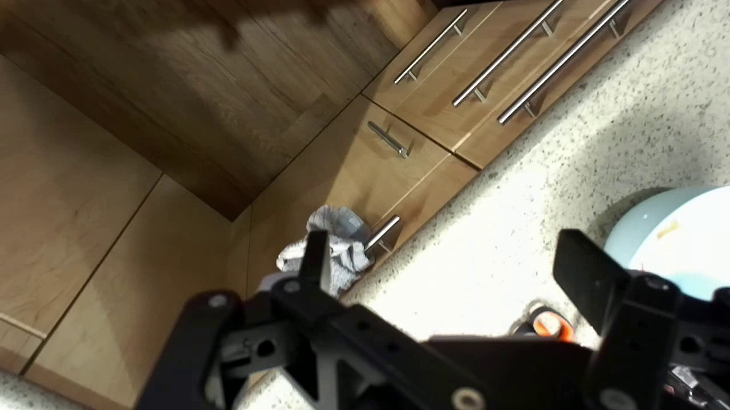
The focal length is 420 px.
The surface at column 82, row 127 appears at a camera distance of 102 centimetres.
The surface at column 67, row 23 has a depth from the camera of 105 centimetres.
The surface at column 633, row 362 and the surface at column 211, row 124 differ in depth, and the closer of them is the surface at column 633, row 362.
